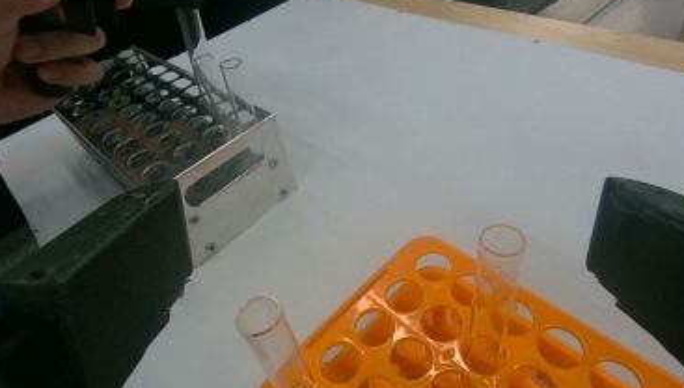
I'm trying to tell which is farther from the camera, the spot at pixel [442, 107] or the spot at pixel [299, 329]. The spot at pixel [442, 107].
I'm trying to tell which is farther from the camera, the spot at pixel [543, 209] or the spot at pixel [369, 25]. The spot at pixel [369, 25].
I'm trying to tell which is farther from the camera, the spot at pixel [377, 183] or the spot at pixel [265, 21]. The spot at pixel [265, 21].
